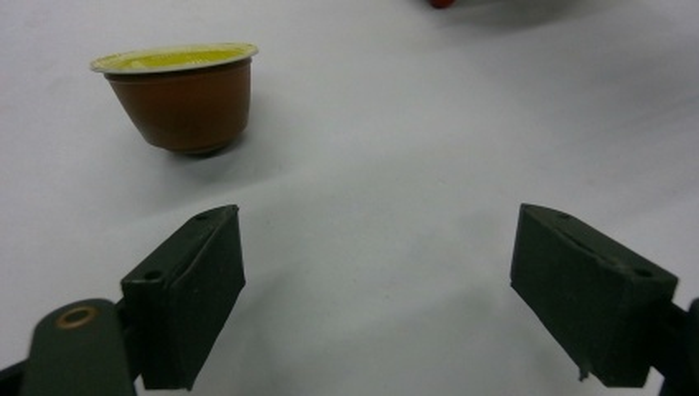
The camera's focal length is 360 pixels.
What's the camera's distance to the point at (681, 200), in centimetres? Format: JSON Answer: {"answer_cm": 13.2}
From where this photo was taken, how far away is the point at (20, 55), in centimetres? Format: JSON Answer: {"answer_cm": 17.5}
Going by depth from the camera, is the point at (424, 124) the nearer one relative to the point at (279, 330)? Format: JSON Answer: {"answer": false}
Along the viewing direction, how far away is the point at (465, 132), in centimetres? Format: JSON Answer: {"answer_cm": 15.0}
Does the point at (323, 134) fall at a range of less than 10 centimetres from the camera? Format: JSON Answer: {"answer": false}
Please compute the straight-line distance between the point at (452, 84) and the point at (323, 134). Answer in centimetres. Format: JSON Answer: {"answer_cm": 6.8}
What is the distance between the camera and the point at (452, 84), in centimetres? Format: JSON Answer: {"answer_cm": 16.7}
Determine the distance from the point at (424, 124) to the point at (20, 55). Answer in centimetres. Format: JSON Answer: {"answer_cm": 19.9}
